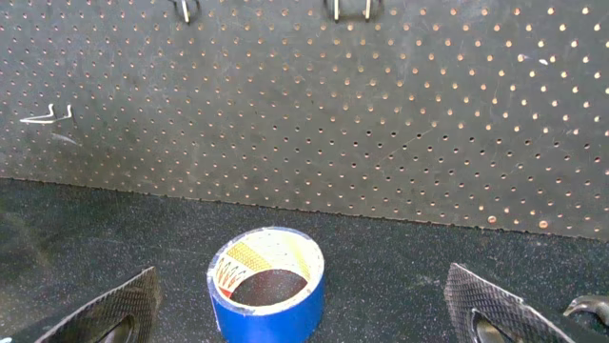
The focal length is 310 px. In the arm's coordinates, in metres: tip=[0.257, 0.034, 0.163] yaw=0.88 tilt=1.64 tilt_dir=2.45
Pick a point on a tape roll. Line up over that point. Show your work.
Tape roll: at (271, 319)
Spot straight below the gripper: below the image
Offset right in the image ≈ -0.028 m
Offset up in the image ≈ 0.059 m
Image right, in the arm's axes = (cos(yaw), sin(yaw)) = (cos(0.88), sin(0.88)) = (0.637, 0.771)
Image up, in the arm's axes = (-sin(yaw), cos(yaw)) = (-0.771, 0.637)
Move = offset right * image right + offset up * image up = -0.028 * (0.637, 0.771) + 0.059 * (-0.771, 0.637) = (-0.063, 0.016) m
Goal = tip + move = (0.257, 0.034) + (-0.063, 0.016) = (0.194, 0.050) m
Distance to move = sqrt((-0.063)^2 + 0.016^2) = 0.065 m
Lined up already (within 0.02 m)? 0.065 >= 0.02, so no
